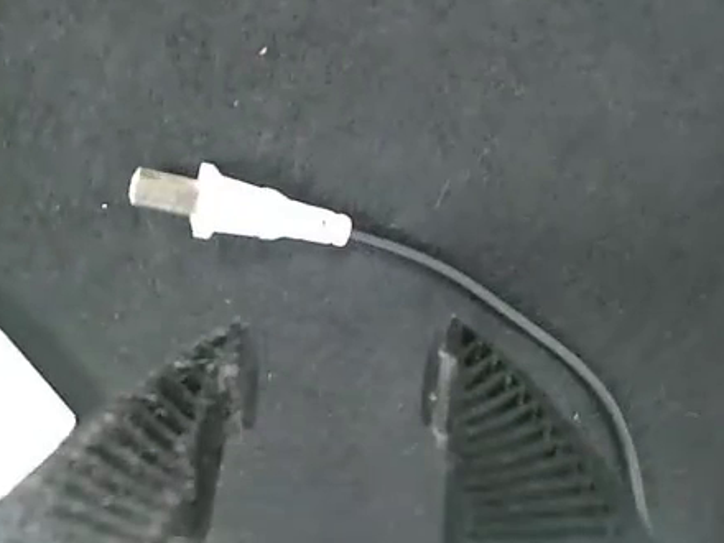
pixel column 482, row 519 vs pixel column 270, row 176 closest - pixel column 482, row 519
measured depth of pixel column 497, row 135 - 186 mm
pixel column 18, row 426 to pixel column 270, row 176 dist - 88 mm
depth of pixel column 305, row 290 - 192 mm
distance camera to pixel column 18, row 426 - 182 mm
